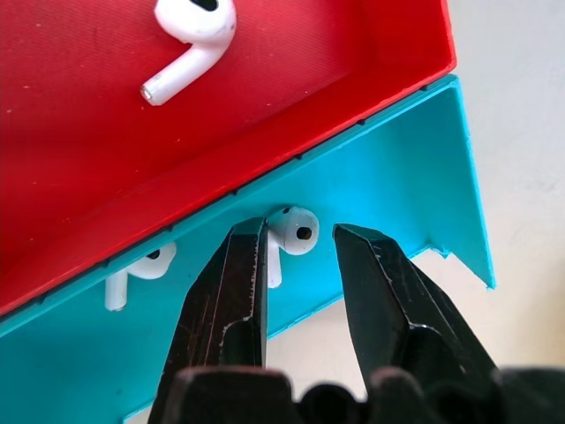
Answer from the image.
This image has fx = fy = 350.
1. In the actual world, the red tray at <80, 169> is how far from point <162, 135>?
2.5cm
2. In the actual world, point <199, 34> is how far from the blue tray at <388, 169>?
7.4cm
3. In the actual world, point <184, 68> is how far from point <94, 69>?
2.4cm
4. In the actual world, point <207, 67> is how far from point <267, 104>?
2.1cm
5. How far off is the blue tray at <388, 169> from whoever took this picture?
12.1cm
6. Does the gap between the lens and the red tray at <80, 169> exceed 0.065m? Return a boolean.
True
